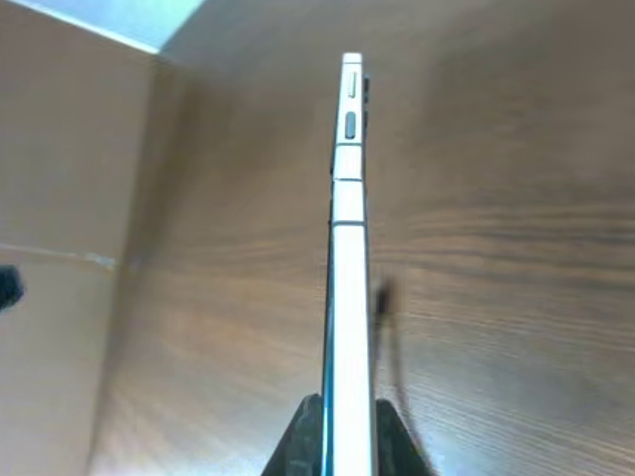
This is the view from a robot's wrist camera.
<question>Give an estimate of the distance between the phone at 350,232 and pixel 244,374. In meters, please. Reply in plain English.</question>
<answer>Approximately 0.372 m.</answer>
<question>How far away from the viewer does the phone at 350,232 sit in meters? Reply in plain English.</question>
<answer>It's 0.110 m away.</answer>
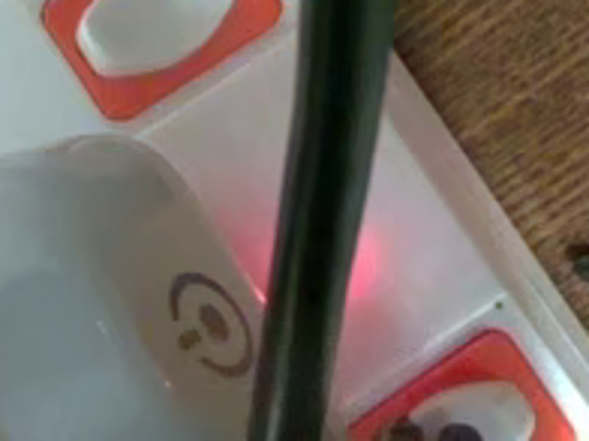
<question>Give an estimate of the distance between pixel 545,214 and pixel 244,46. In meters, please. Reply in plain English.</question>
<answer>Approximately 0.042 m.</answer>
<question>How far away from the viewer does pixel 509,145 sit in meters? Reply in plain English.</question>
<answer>It's 0.115 m away.</answer>
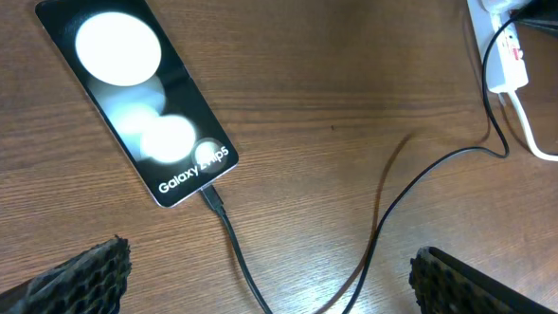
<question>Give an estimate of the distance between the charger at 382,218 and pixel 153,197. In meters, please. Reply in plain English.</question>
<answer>Approximately 0.216 m.</answer>
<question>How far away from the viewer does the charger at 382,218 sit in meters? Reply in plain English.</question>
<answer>It's 0.311 m away.</answer>
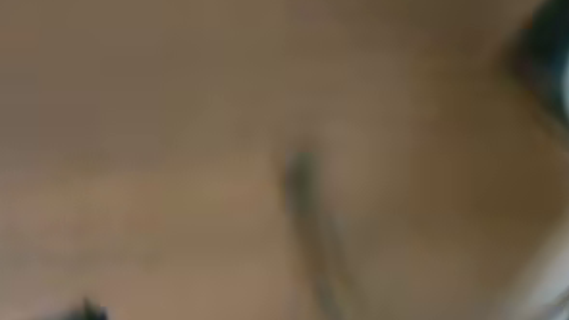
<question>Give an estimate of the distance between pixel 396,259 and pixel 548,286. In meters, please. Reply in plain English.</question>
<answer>Approximately 0.083 m.</answer>
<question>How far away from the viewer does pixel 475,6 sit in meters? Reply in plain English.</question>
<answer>It's 0.296 m away.</answer>
